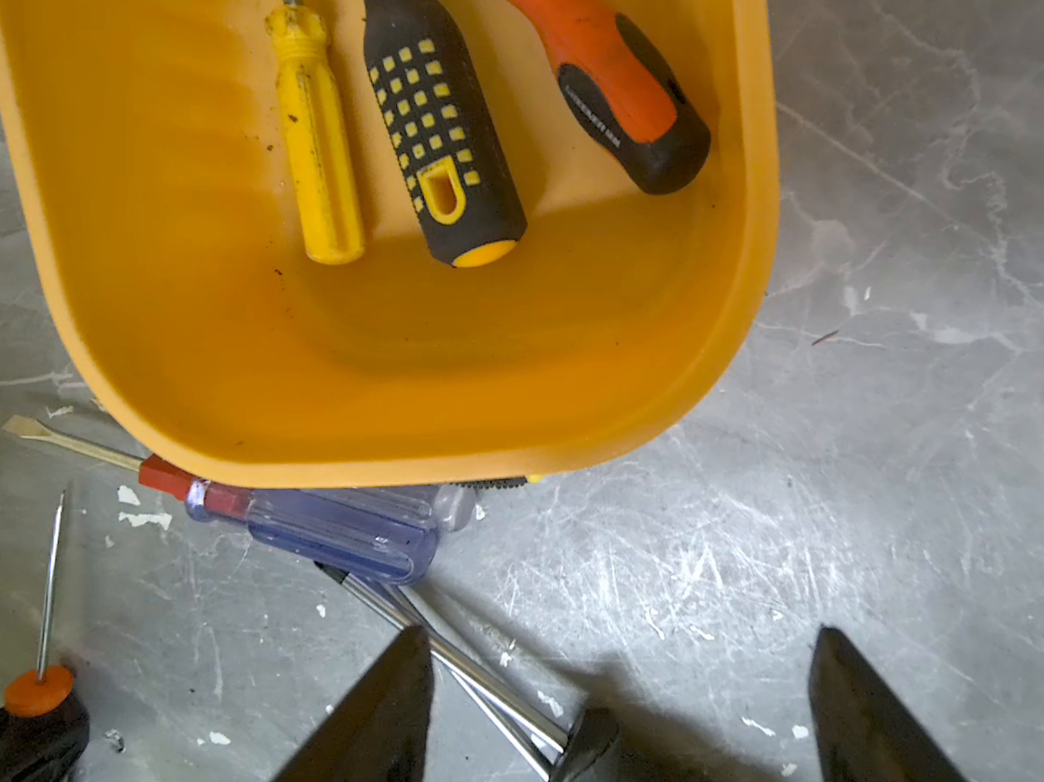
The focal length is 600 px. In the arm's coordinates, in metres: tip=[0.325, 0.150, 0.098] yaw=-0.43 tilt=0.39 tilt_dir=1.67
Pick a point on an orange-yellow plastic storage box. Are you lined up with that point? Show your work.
Orange-yellow plastic storage box: at (384, 444)
Where the gripper would land: (666, 445)
Gap right in the picture: about -0.059 m
Gap up in the picture: about 0.016 m
Picture right, in the arm's axes = (cos(yaw), sin(yaw)) = (cos(-0.43), sin(-0.43)) = (0.909, -0.417)
Picture up, in the arm's axes = (-sin(yaw), cos(yaw)) = (0.417, 0.909)
Move = gap right * picture right + gap up * picture up = -0.059 * (0.909, -0.417) + 0.016 * (0.417, 0.909) = (-0.047, 0.039) m
New position = tip + move = (0.325, 0.150) + (-0.047, 0.039) = (0.278, 0.189) m
Distance to move = sqrt((-0.047)^2 + 0.039^2) = 0.061 m
Lined up (within 0.02 m)? 0.061 >= 0.02, so no
